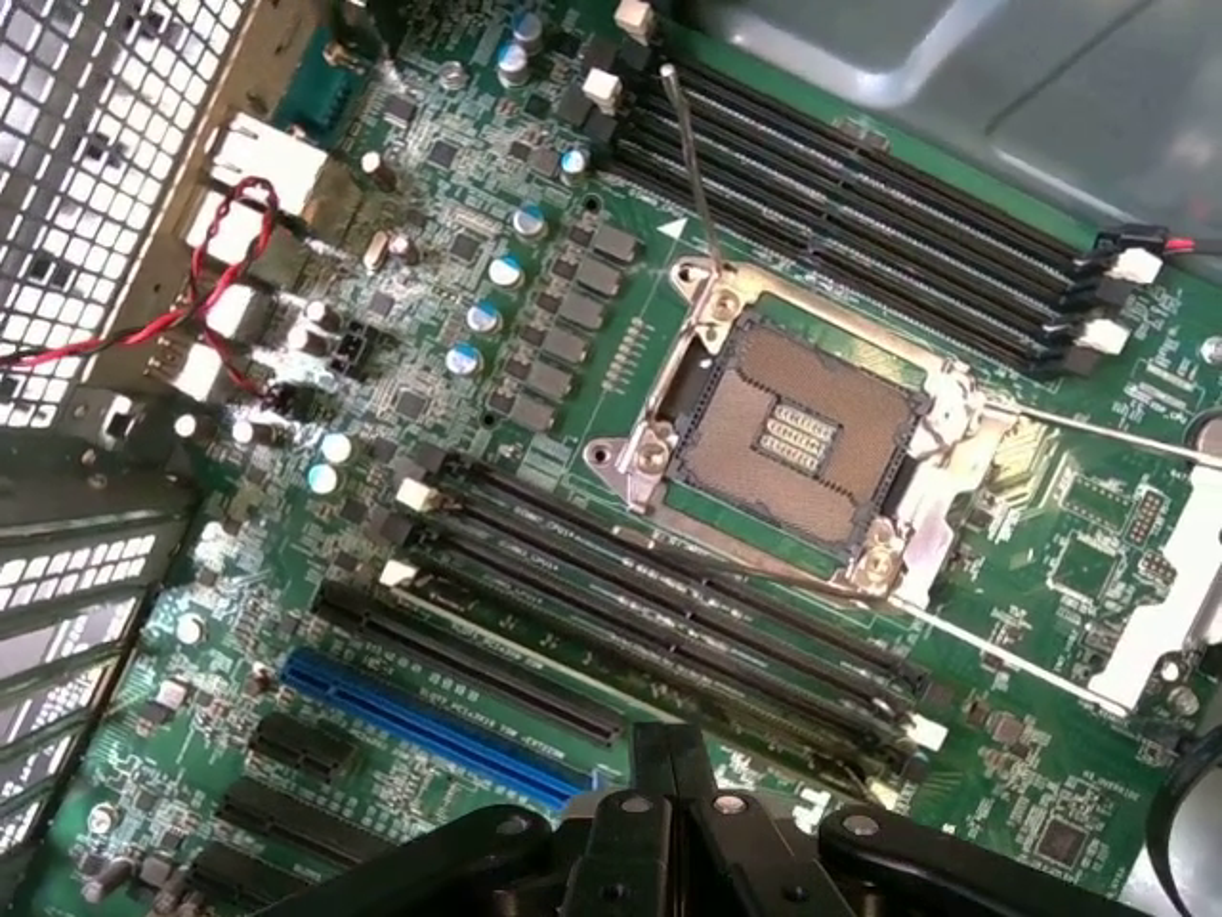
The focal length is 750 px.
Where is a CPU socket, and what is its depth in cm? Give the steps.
Location: (854, 459)
Edges: (660, 373), (950, 510)
Apparent size = √((950 - 660)² + (510 - 373)²) = 321 px
Actual size ≈ 8.6 cm
Depth = focal length · actual size / apparent size = 750 · 8.6 / 321 = 20.1 cm
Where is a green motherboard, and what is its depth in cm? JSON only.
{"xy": [1045, 778], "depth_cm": 21.4}
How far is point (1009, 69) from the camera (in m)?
0.17
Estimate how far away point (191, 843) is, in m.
0.21
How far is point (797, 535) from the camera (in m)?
0.21
